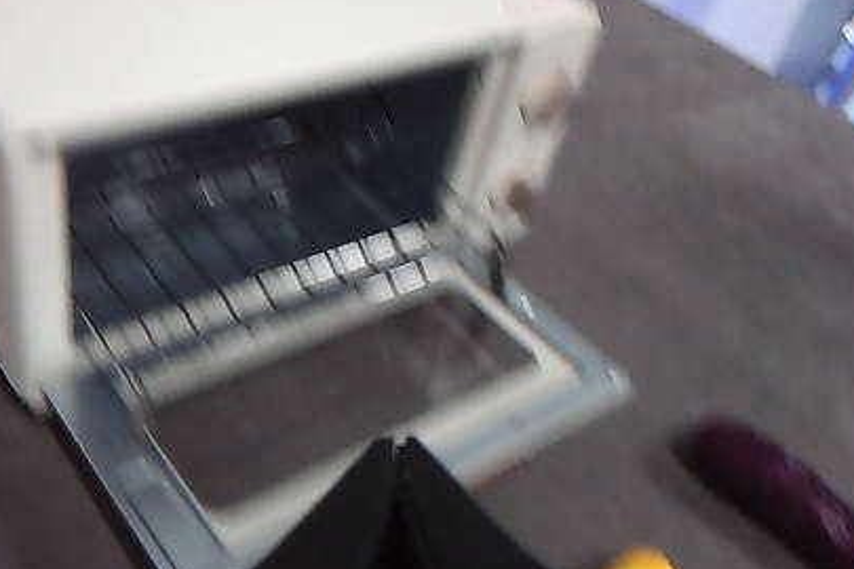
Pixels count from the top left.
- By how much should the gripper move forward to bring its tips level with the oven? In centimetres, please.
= 33.5
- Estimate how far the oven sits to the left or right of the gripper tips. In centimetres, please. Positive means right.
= -7.4
